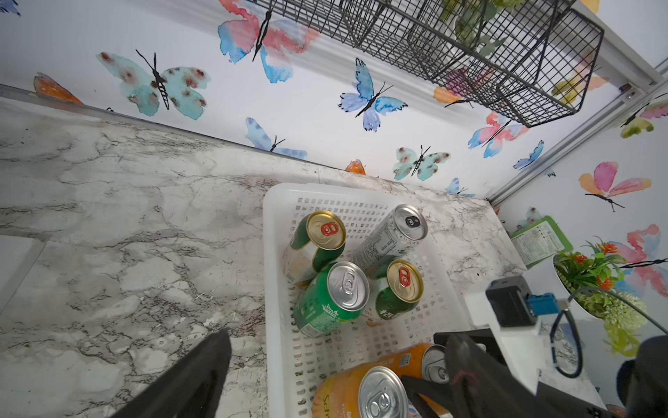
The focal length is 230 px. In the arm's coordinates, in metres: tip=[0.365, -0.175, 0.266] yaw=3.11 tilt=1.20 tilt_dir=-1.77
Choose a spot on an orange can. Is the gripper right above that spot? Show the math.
Orange can: at (363, 392)
Where the gripper would land: (269, 385)
Offset right in the picture ~ 0.083 m
Offset up in the picture ~ -0.003 m
Picture right, in the arm's axes = (cos(yaw), sin(yaw)) = (cos(3.11), sin(3.11)) = (-1.000, 0.032)
Picture up, in the arm's axes = (-sin(yaw), cos(yaw)) = (-0.032, -1.000)
Move = offset right * picture right + offset up * picture up = 0.083 * (-1.000, 0.032) + (-0.003) * (-0.032, -1.000) = (-0.083, 0.006) m
New position = tip + move = (0.365, -0.175) + (-0.083, 0.006) = (0.282, -0.169) m
Length of the move = sqrt((-0.083)**2 + 0.006**2) = 0.083 m
Lined up (within 0.02 m)? 0.083 >= 0.02, so no
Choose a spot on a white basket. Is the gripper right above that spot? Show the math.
White basket: at (302, 359)
Where the gripper would land: (269, 385)
Offset right in the picture ~ 0.056 m
Offset up in the picture ~ 0.038 m
Picture right, in the arm's axes = (cos(yaw), sin(yaw)) = (cos(3.11), sin(3.11)) = (-1.000, 0.032)
Picture up, in the arm's axes = (-sin(yaw), cos(yaw)) = (-0.032, -1.000)
Move = offset right * picture right + offset up * picture up = 0.056 * (-1.000, 0.032) + 0.038 * (-0.032, -1.000) = (-0.057, -0.036) m
New position = tip + move = (0.365, -0.175) + (-0.057, -0.036) = (0.308, -0.211) m
Length of the move = sqrt((-0.057)**2 + (-0.036)**2) = 0.067 m
Lined up (within 0.02 m)? 0.067 >= 0.02, so no
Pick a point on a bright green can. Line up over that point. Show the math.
Bright green can: at (332, 301)
Where the gripper would land: (269, 385)
Offset right in the picture ~ 0.051 m
Offset up in the picture ~ 0.070 m
Picture right, in the arm's axes = (cos(yaw), sin(yaw)) = (cos(3.11), sin(3.11)) = (-1.000, 0.032)
Picture up, in the arm's axes = (-sin(yaw), cos(yaw)) = (-0.032, -1.000)
Move = offset right * picture right + offset up * picture up = 0.051 * (-1.000, 0.032) + 0.070 * (-0.032, -1.000) = (-0.053, -0.068) m
New position = tip + move = (0.365, -0.175) + (-0.053, -0.068) = (0.312, -0.243) m
Length of the move = sqrt((-0.053)**2 + (-0.068)**2) = 0.086 m
Lined up to begin with (within 0.02 m)? 0.086 >= 0.02, so no
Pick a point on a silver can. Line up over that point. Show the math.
Silver can: at (400, 231)
Where the gripper would land: (269, 385)
Offset right in the picture ~ 0.128 m
Offset up in the picture ~ 0.152 m
Picture right, in the arm's axes = (cos(yaw), sin(yaw)) = (cos(3.11), sin(3.11)) = (-1.000, 0.032)
Picture up, in the arm's axes = (-sin(yaw), cos(yaw)) = (-0.032, -1.000)
Move = offset right * picture right + offset up * picture up = 0.128 * (-1.000, 0.032) + 0.152 * (-0.032, -1.000) = (-0.133, -0.148) m
New position = tip + move = (0.365, -0.175) + (-0.133, -0.148) = (0.232, -0.323) m
Length of the move = sqrt((-0.133)**2 + (-0.148)**2) = 0.199 m
Lined up to begin with (within 0.02 m)? 0.199 >= 0.02, so no
